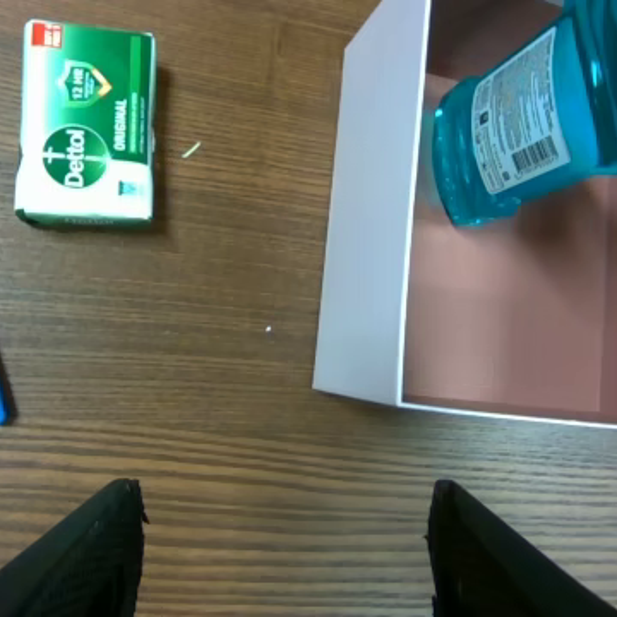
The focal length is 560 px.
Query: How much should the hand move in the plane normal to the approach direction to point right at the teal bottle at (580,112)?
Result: right 117 mm / up 46 mm
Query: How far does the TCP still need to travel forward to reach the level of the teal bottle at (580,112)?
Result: 163 mm
